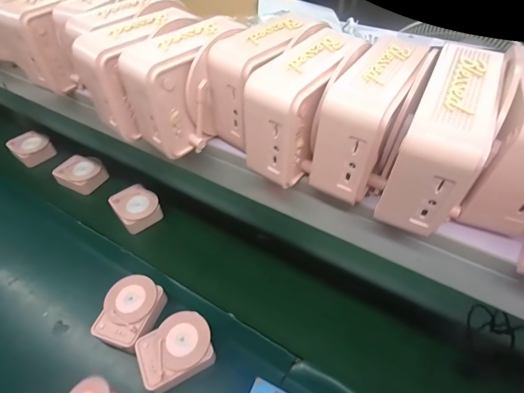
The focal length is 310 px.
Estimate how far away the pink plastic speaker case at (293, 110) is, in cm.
27.3
